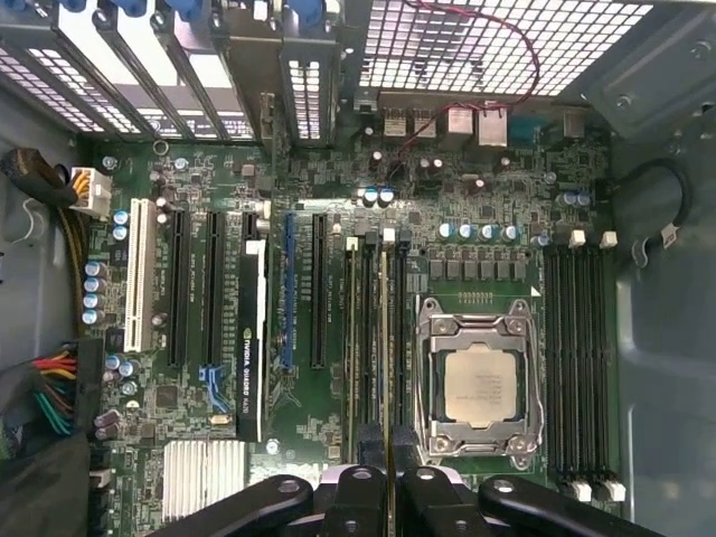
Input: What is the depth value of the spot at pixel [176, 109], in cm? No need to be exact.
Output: 23 centimetres
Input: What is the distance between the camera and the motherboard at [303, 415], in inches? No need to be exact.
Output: 10 inches
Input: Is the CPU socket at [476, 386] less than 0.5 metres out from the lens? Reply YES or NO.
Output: YES
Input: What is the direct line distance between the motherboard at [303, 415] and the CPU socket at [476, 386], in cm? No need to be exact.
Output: 10 centimetres
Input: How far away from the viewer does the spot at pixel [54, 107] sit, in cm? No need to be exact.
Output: 22 centimetres
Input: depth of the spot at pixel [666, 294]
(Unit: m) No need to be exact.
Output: 0.24 metres
